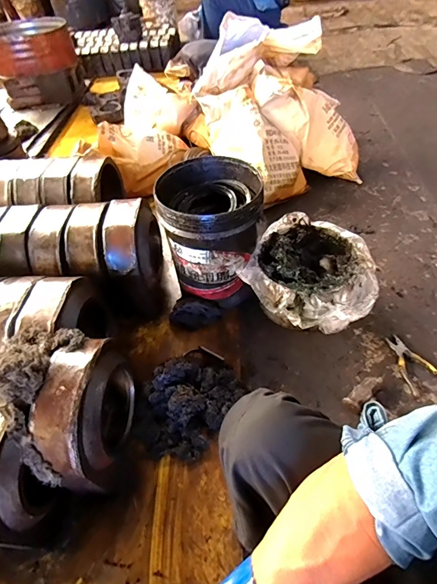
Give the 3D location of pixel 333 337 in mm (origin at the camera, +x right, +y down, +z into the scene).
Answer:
(349, 138, 1054)

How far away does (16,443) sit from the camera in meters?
0.60

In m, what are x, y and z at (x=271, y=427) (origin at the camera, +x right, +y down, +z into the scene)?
(0.061, 0.157, 0.398)

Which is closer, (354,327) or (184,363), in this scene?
(184,363)

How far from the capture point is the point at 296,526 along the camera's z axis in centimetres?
32.6

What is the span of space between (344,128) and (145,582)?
1672mm

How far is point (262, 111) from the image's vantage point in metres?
1.42

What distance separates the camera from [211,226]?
869mm

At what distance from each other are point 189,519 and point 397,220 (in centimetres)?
125.6

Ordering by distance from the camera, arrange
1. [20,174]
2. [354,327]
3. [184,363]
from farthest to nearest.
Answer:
[20,174]
[354,327]
[184,363]

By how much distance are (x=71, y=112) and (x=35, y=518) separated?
2335 mm

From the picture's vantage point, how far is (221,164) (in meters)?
1.05

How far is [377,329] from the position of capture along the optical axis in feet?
3.42

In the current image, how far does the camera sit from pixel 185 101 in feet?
5.53

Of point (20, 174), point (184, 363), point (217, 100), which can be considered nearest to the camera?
point (184, 363)

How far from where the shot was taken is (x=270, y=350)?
1020 millimetres

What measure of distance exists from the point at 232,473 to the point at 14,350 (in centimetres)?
50.5

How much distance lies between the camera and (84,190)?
3.815 ft

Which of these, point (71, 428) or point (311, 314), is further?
point (311, 314)

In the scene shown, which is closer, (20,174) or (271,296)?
(271,296)

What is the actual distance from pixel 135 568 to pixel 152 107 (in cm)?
179.1

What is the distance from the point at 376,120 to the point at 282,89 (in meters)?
0.78

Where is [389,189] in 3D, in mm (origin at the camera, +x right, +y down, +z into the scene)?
(737, -438, 1517)
